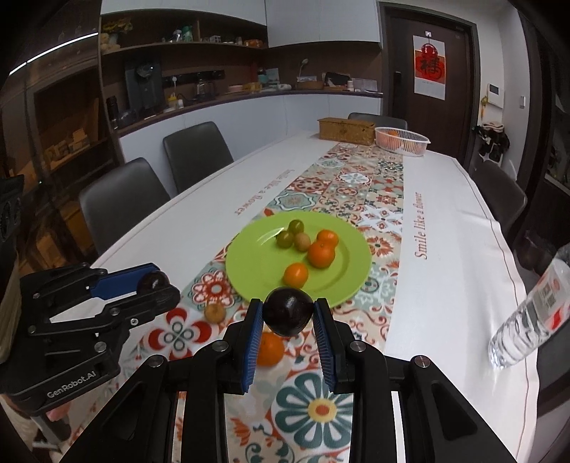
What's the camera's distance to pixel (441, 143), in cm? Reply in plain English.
The depth of pixel (441, 143) is 168 centimeters.
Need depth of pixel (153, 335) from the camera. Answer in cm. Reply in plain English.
Along the camera's viewing axis, pixel (153, 335) is 24 centimeters out.
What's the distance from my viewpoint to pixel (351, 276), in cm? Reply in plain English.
Along the camera's viewing axis, pixel (351, 276) is 29 centimeters out.
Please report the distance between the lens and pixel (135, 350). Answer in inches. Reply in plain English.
From the viewpoint of this photo, pixel (135, 350) is 9 inches away.
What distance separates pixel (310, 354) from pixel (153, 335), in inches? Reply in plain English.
As the crow flies, pixel (310, 354) to pixel (153, 335) is 8 inches.
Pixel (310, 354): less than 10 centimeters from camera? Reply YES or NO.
NO
